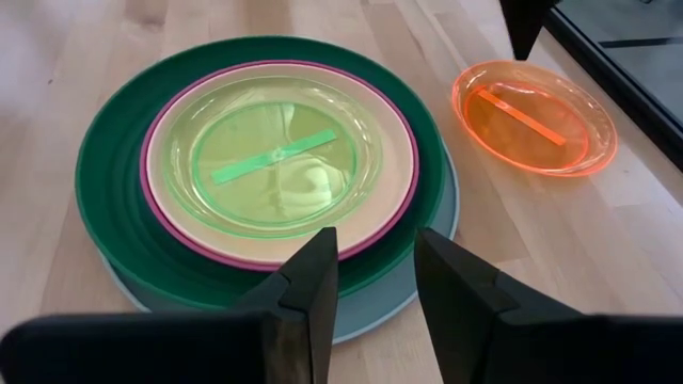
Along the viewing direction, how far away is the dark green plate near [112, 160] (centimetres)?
Around 22.8 centimetres.
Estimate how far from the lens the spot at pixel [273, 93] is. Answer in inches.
Around 11.2 inches.
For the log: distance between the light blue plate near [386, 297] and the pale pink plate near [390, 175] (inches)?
Around 3.1 inches.
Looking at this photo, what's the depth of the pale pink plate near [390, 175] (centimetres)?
Around 23.5 centimetres.
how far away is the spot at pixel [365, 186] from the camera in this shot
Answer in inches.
Around 9.4 inches.
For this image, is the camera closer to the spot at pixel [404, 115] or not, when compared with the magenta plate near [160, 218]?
No.
